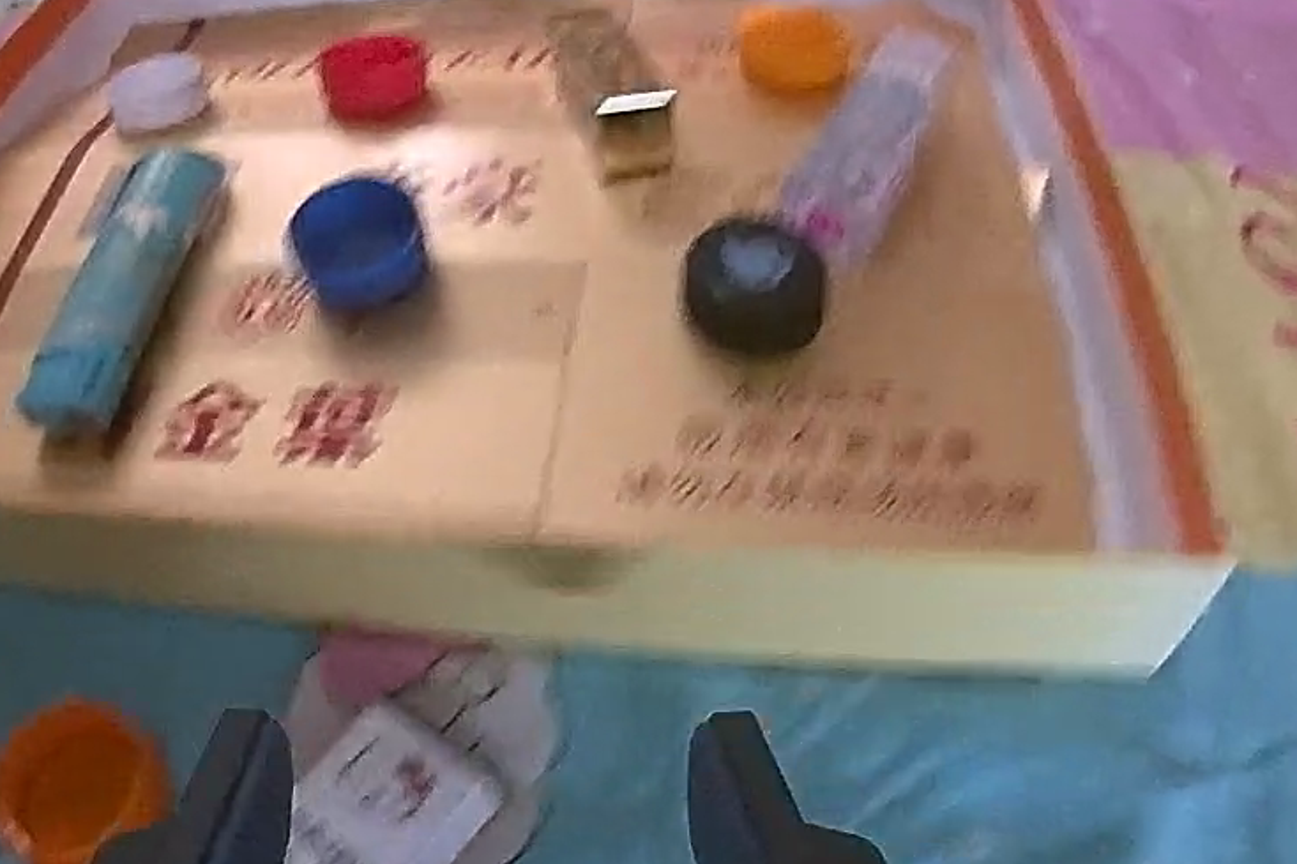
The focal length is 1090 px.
(1) is the black cap at (758, 287) thinner than 0.065 m across
Return a boolean.
Solution: True
(2) Which is closest to the camera between the red cap at (375, 78) and the black cap at (758, 287)?
Solution: black cap
